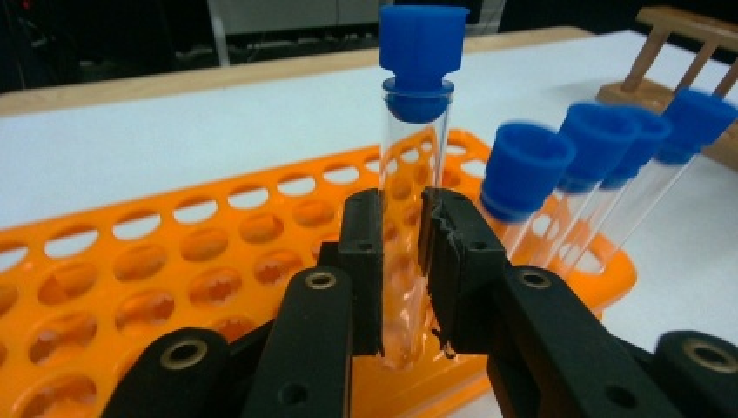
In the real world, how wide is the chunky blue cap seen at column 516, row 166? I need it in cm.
~1.4 centimetres.
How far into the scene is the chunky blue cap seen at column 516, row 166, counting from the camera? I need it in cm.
~7.5 centimetres.
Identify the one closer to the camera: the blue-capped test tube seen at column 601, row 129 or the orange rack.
The blue-capped test tube.
